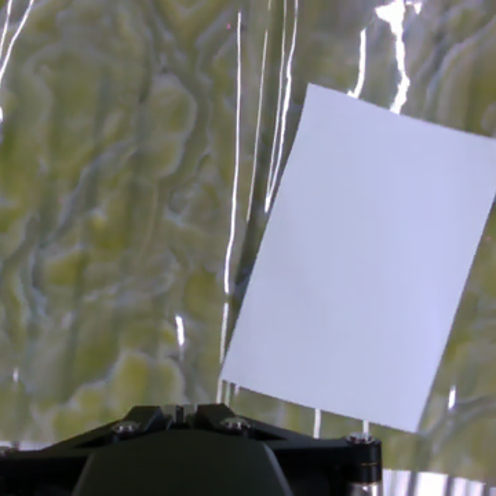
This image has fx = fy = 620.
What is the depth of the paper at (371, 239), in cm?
61.4
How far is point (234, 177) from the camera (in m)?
0.602
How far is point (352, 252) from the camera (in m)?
0.617
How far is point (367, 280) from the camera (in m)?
0.620
